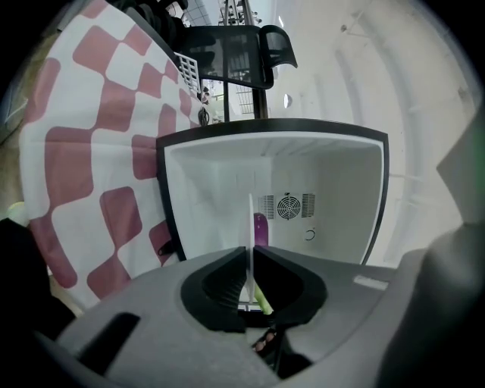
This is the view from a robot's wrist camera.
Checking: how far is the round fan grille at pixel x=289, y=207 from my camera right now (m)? 0.391 metres
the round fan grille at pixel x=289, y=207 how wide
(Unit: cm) 8.5 centimetres
